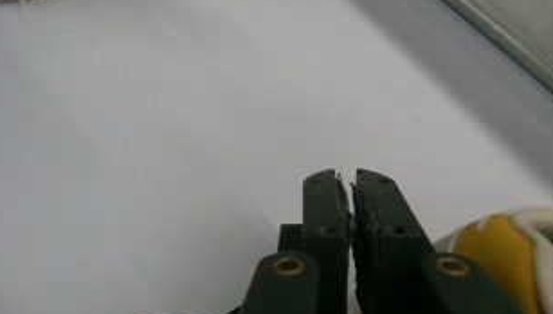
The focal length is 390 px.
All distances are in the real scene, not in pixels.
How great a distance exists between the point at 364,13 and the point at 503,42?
82 mm

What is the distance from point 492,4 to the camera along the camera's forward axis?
23.8cm

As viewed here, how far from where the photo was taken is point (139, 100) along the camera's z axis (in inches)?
6.16

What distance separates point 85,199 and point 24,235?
0.062 ft

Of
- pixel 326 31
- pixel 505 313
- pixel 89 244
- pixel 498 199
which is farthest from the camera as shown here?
pixel 326 31

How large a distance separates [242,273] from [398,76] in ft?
0.40

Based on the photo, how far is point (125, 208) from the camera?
5.16 inches

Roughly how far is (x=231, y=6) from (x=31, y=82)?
0.09 m

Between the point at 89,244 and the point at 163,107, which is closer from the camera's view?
the point at 89,244

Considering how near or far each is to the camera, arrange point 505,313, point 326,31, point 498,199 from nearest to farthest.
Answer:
1. point 505,313
2. point 498,199
3. point 326,31

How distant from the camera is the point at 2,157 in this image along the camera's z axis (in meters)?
0.14

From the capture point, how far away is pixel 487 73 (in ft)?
0.67

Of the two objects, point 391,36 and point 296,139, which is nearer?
point 296,139

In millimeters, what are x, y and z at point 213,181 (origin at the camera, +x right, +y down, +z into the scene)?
(-22, 9, 142)

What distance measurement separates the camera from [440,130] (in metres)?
0.17

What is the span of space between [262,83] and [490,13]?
154 mm

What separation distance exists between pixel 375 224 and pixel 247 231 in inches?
2.54

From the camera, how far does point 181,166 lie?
0.468ft

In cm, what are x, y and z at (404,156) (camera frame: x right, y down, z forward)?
(5.4, 0.0, 16.2)

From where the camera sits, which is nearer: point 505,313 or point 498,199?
point 505,313

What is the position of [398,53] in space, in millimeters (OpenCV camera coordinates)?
(63, -53, 199)

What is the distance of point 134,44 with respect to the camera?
0.17 m

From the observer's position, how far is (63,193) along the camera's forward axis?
0.430 ft
